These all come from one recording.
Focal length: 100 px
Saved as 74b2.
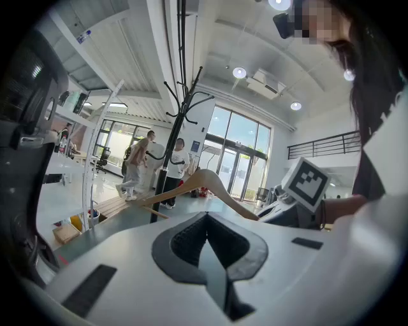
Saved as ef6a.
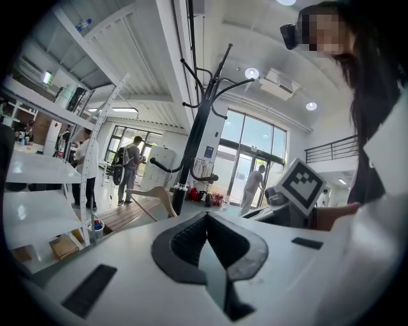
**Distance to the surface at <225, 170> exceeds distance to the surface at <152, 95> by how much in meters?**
About 1.92 metres.

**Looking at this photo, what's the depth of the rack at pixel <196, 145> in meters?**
About 0.38 metres.

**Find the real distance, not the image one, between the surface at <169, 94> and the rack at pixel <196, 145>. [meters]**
About 2.55 metres.

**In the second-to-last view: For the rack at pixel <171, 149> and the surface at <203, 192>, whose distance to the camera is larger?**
The surface at <203, 192>.

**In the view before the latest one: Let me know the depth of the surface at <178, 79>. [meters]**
About 1.65 metres.

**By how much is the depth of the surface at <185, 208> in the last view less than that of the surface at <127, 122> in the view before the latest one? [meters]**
1.41 metres.

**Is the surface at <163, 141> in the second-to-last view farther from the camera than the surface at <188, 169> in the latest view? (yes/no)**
Yes.

